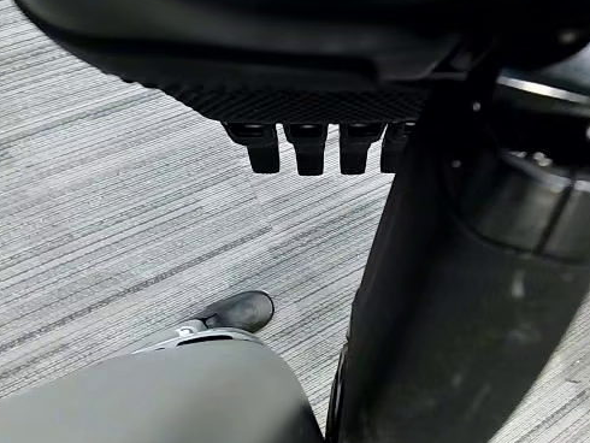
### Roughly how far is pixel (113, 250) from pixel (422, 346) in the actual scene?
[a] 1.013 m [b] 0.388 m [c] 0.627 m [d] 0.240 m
[c]

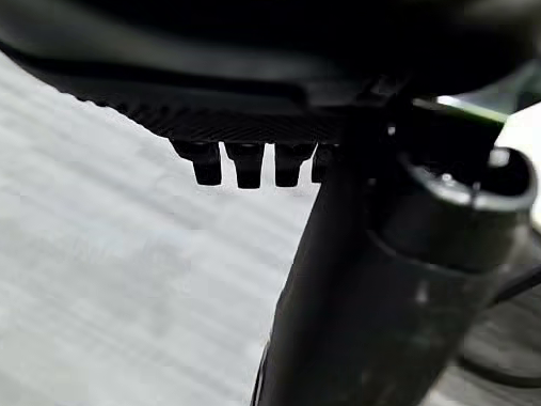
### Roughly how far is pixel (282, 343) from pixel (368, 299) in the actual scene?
0.031 m

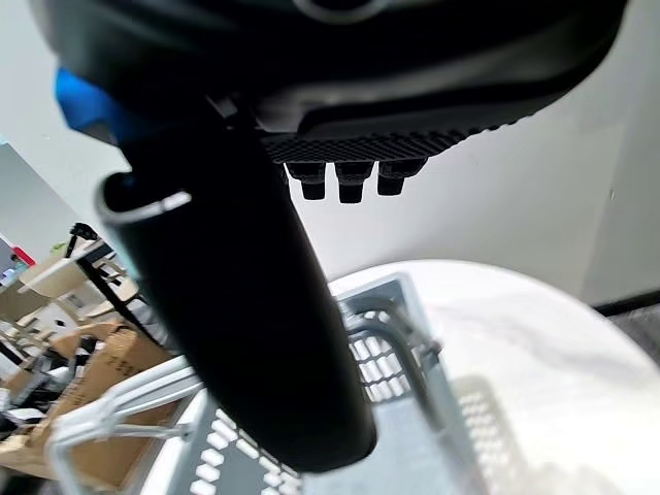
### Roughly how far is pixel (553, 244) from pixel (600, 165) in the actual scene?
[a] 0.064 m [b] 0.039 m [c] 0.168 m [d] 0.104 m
[c]

